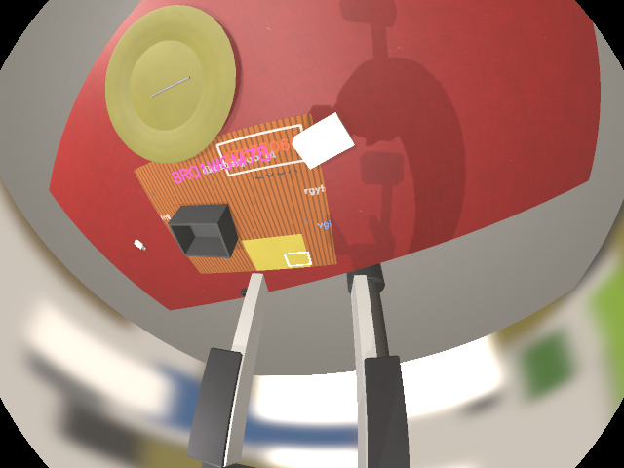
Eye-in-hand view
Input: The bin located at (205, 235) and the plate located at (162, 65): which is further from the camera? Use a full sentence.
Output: Out of the bin located at (205, 235) and the plate located at (162, 65), the one further from the camera is the bin.
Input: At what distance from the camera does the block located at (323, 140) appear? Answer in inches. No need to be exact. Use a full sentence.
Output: The camera sees the block located at (323, 140) at a depth of 10 in.
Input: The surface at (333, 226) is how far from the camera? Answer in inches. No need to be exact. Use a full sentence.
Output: Looking through the camera, the surface at (333, 226) is about 16 in away.
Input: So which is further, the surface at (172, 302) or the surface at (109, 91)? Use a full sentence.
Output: Of the surface at (172, 302) and the surface at (109, 91), the camera is farther from the surface at (172, 302).
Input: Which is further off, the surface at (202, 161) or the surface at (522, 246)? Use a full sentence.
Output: Of the surface at (202, 161) and the surface at (522, 246), the more remote from the camera is the surface at (522, 246).
